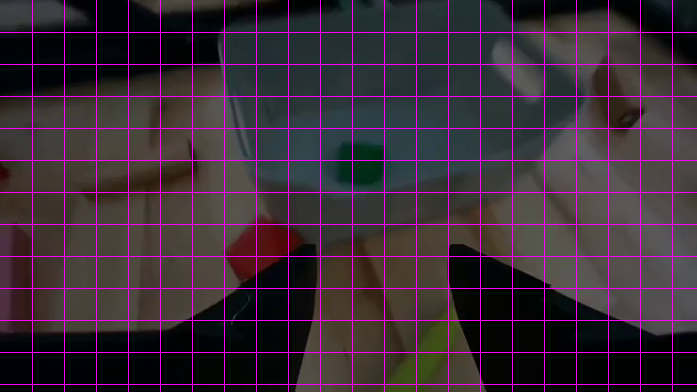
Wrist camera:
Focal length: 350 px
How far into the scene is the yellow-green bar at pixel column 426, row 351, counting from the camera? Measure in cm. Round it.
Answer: 17
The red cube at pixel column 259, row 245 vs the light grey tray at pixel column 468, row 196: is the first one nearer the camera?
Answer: yes
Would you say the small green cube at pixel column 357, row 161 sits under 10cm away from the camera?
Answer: no
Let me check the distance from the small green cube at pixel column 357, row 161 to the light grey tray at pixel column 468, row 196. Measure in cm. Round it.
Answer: 8
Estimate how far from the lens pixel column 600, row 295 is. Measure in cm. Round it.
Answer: 21
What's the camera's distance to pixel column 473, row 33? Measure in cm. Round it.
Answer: 27
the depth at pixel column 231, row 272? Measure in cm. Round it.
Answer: 22
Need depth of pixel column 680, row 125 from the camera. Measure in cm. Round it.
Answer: 30
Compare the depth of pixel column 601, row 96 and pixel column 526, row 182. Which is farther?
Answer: pixel column 601, row 96
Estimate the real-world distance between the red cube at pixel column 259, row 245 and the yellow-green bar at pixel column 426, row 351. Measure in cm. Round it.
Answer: 10
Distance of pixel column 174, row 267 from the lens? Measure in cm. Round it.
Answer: 22
